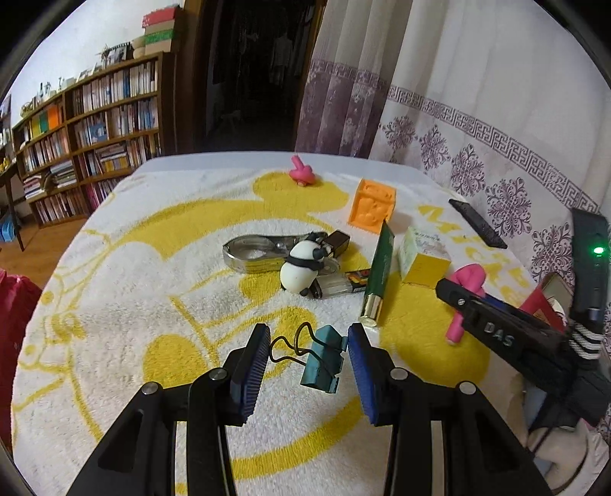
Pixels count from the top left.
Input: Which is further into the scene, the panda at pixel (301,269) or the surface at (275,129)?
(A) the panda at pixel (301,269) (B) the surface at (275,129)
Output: (B)
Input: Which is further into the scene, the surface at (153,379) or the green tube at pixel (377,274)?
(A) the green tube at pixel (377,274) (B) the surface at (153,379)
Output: (A)
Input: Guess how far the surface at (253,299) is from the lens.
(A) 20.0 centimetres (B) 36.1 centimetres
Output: (A)
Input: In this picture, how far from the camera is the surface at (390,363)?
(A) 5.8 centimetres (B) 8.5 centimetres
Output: (B)
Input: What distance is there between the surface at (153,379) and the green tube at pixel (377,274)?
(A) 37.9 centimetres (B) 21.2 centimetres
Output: (B)
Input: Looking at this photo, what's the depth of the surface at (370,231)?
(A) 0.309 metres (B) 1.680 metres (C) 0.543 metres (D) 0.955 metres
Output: (A)
